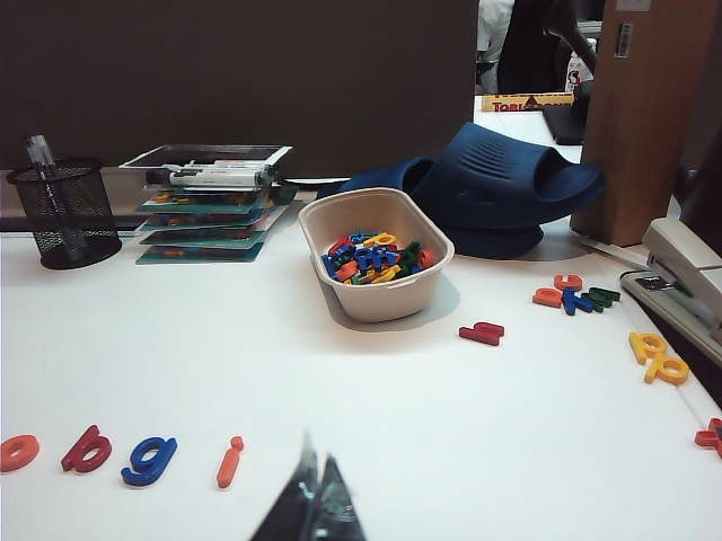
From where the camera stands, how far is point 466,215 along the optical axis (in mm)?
506

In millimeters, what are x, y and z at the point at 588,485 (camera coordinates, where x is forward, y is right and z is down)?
(278, 119, 117)

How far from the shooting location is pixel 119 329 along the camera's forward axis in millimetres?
438

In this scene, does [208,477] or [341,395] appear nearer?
[208,477]

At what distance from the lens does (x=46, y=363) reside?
0.400 metres

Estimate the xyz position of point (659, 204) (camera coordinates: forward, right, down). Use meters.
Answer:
(0.519, 0.293, -0.065)

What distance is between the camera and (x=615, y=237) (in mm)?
520

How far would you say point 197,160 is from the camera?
0.641 meters

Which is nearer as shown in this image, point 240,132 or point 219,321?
point 219,321

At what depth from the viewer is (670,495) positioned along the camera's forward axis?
0.883ft

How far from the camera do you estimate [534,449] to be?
301mm

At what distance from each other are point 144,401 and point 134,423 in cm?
2.0

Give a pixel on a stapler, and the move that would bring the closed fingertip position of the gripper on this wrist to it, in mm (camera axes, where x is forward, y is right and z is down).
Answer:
[687,265], offset (286, 246, -40)

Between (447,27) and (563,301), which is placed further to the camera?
(447,27)

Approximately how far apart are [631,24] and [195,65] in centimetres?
49.7

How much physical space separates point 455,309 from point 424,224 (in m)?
0.085

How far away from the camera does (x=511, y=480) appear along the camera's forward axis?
283 millimetres

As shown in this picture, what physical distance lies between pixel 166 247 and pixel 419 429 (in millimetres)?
390
